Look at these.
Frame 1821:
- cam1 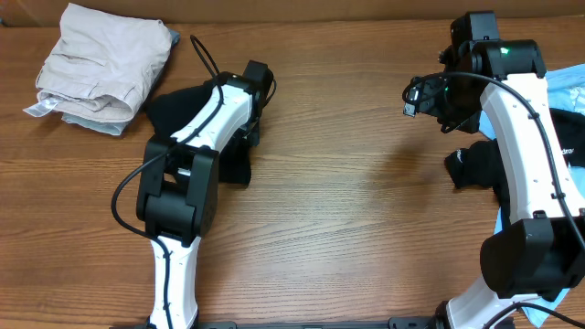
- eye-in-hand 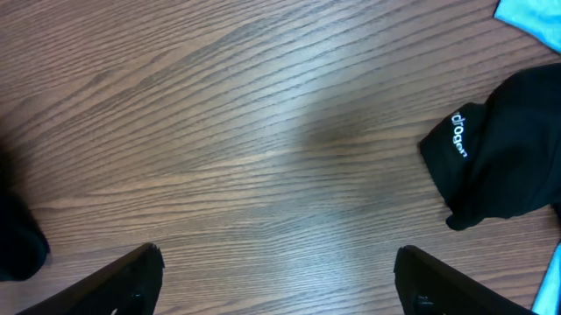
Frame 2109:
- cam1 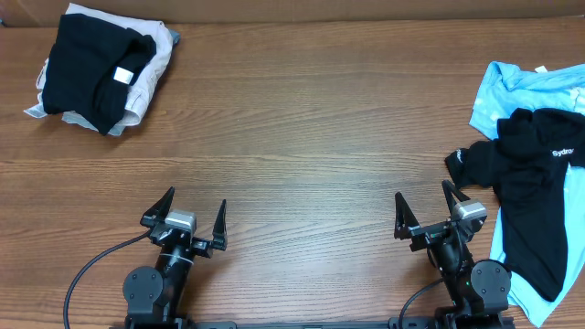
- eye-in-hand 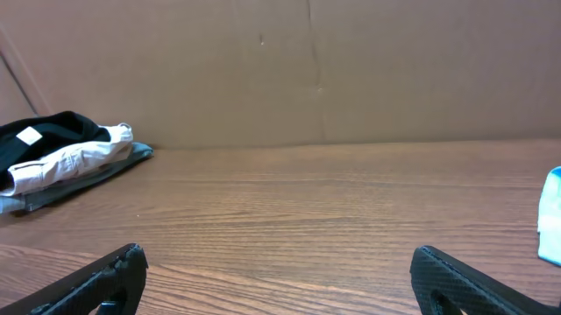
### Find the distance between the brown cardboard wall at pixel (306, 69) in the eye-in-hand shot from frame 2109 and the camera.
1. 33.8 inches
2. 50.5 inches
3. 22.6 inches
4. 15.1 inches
3. 22.6 inches

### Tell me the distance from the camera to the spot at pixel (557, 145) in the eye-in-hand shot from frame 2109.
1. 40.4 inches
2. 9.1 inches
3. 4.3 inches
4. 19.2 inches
4. 19.2 inches

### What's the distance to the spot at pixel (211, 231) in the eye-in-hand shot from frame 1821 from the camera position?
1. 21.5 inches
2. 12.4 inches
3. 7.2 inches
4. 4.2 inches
2. 12.4 inches

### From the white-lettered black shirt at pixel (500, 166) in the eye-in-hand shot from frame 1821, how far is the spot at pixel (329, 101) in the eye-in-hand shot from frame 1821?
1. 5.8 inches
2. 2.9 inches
1. 5.8 inches

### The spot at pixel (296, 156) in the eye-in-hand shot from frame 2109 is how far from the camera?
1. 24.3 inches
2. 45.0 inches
1. 24.3 inches

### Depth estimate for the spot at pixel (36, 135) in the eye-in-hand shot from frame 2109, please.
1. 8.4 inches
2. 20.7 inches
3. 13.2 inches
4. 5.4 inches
2. 20.7 inches

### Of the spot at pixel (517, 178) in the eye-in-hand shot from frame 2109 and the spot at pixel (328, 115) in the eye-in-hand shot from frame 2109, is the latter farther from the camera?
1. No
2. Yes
2. Yes

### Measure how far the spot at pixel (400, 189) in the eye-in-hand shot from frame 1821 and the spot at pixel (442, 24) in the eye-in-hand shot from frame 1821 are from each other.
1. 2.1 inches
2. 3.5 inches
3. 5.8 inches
3. 5.8 inches

